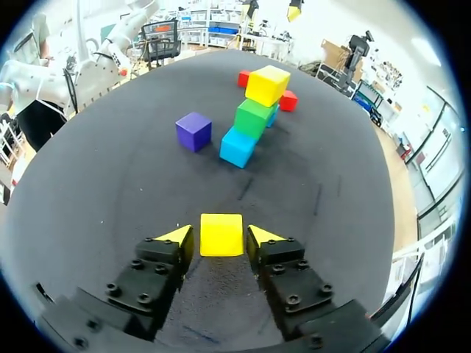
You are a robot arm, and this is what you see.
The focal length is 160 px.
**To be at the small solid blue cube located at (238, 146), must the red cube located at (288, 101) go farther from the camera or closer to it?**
Closer.

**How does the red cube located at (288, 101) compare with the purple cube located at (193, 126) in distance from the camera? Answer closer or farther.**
Farther.

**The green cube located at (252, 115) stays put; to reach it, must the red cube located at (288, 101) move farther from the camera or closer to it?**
Closer.

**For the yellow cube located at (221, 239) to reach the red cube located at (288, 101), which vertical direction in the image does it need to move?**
Up.

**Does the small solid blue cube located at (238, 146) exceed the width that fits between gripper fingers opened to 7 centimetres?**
No.

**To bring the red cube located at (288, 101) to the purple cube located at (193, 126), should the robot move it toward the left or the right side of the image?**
Left.

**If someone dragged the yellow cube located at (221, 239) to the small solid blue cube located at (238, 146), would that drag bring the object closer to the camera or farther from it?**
Farther.

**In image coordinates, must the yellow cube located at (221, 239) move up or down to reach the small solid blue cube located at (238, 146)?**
Up.

